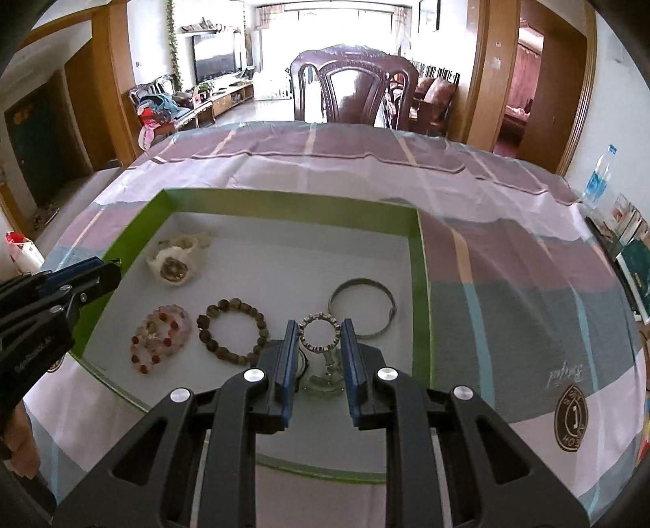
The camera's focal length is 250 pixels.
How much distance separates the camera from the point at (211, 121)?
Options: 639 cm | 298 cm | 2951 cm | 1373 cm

298 cm

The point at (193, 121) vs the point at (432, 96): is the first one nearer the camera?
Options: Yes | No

No

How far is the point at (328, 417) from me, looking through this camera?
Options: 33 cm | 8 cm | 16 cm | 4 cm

16 cm

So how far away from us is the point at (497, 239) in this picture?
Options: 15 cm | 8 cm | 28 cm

28 cm

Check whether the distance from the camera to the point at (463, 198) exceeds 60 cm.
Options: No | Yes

No

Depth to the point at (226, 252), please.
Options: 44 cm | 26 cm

26 cm

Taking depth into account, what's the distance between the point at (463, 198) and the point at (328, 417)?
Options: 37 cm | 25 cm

37 cm

